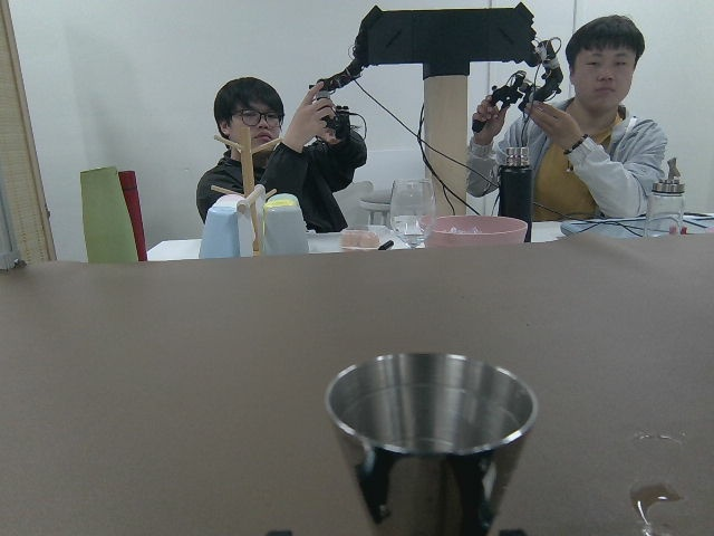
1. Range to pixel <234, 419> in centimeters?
33.1cm
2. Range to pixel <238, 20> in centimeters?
238.2cm
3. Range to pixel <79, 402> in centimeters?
35.9cm
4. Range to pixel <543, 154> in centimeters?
167.4cm
